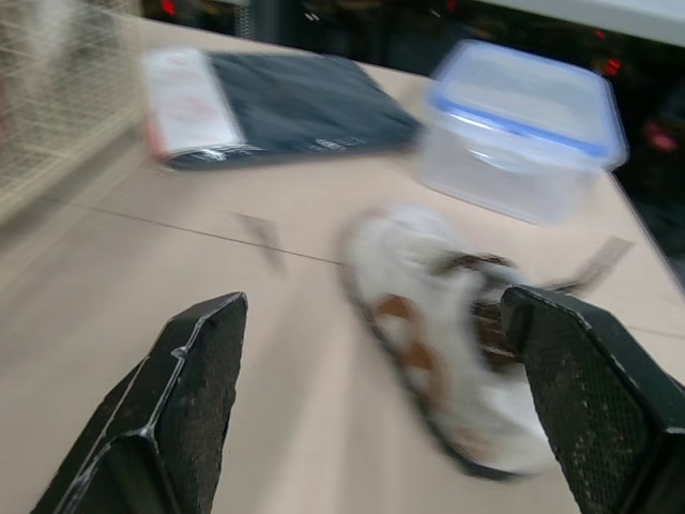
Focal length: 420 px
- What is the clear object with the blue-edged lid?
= A plastic storage container
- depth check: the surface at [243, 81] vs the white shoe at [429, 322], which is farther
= surface at [243, 81]
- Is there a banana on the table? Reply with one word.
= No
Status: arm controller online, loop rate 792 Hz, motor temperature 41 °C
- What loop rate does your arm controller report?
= 792 Hz
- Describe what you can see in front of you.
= My two black gripper fingers reach over a pale tabletop, with a white and brown shoe near the right finger. Farther back are a dark package in plastic wrapping and a clear container with a lid, and a wire mesh panel stands on the left. The view is blurred, and the background is dark with a few red lights.
